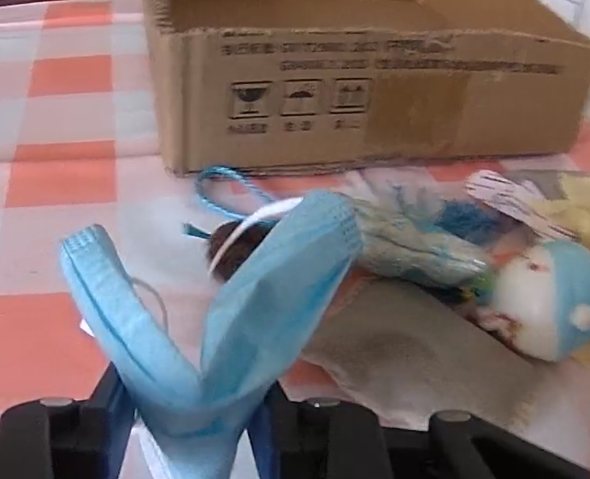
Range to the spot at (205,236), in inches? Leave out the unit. 10.5
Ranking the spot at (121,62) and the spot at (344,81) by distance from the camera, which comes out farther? spot at (121,62)
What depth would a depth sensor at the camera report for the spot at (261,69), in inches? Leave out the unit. 10.4
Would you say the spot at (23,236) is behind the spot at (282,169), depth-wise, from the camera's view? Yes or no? No
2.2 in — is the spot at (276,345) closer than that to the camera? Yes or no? No
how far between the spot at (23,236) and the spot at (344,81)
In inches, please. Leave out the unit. 6.5
